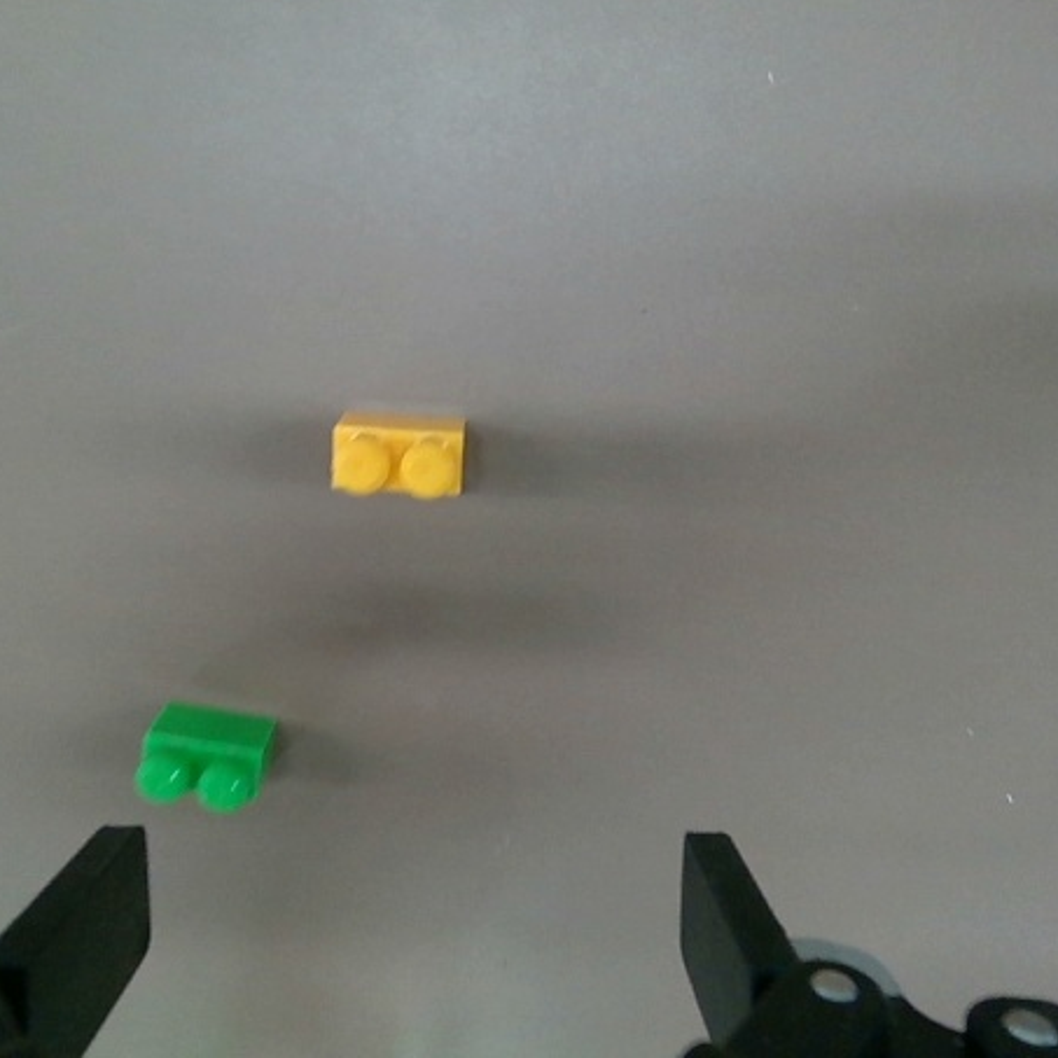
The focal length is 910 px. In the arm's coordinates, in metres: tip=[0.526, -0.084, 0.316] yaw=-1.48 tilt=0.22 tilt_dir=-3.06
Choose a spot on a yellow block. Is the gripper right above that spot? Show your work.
Yellow block: pixel (384, 451)
Spot straight below the gripper: (455, 455)
Offset right in the picture ≈ -0.034 m
Offset up in the picture ≈ 0.002 m
Picture right, in the arm's axes = (cos(yaw), sin(yaw)) = (cos(-1.48), sin(-1.48)) = (0.091, -0.996)
Picture up, in the arm's axes = (-sin(yaw), cos(yaw)) = (0.996, 0.091)
Move = offset right · picture right + offset up · picture up = -0.034 · (0.091, -0.996) + 0.002 · (0.996, 0.091) = (-0.001, 0.034) m
Goal = tip + move = (0.526, -0.084) + (-0.001, 0.034) = (0.525, -0.050) m
Length of the move = √((-0.001)² + 0.034²) = 0.034 m
Lined up (within 0.02 m)? 0.034 ≥ 0.02, so no
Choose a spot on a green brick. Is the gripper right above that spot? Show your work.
Green brick: pixel (213, 753)
Spot straight below the gripper: (455, 455)
Offset right in the picture ≈ -0.131 m
Offset up in the picture ≈ -0.157 m
Picture right, in the arm's axes = (cos(yaw), sin(yaw)) = (cos(-1.48), sin(-1.48)) = (0.091, -0.996)
Picture up, in the arm's axes = (-sin(yaw), cos(yaw)) = (0.996, 0.091)
Move = offset right · picture right + offset up · picture up = -0.131 · (0.091, -0.996) + (-0.157) · (0.996, 0.091) = (-0.168, 0.116) m
Goal = tip + move = (0.526, -0.084) + (-0.168, 0.116) = (0.358, 0.032) m
Length of the move = √((-0.168)² + 0.116²) = 0.204 m
Lined up (within 0.02 m)? 0.204 ≥ 0.02, so no
